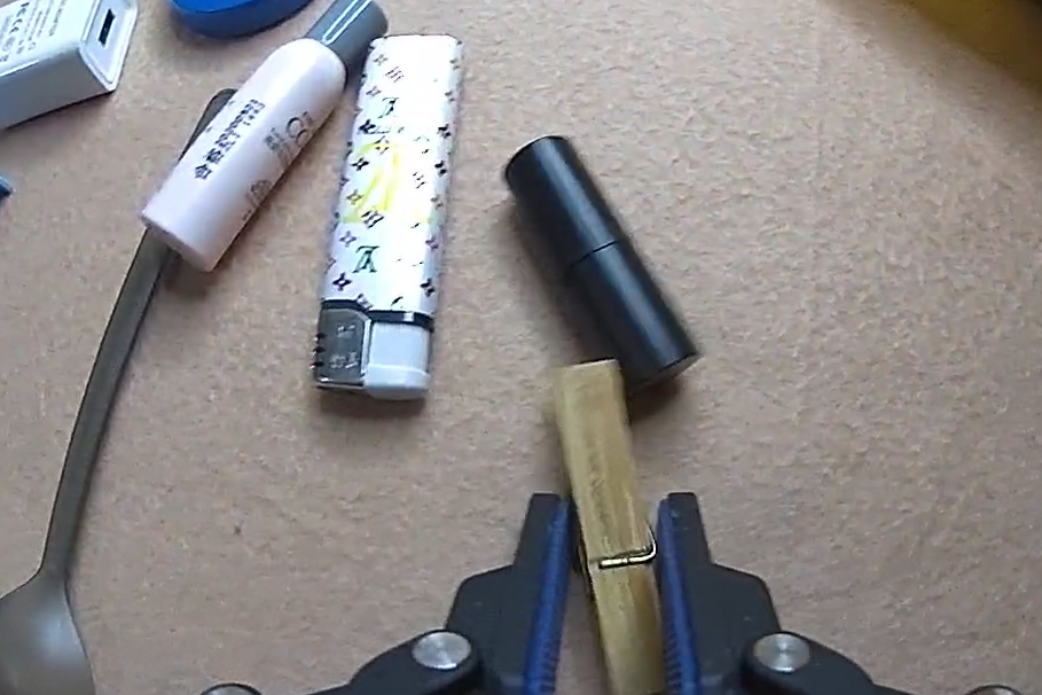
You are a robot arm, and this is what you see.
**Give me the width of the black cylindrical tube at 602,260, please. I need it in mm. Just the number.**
16

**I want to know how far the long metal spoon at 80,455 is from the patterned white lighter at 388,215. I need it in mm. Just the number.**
89

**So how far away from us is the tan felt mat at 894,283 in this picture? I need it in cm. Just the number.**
15.1

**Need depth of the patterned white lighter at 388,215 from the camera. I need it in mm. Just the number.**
136

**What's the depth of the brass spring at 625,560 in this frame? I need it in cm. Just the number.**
12.1

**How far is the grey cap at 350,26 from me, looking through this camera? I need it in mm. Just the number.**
147

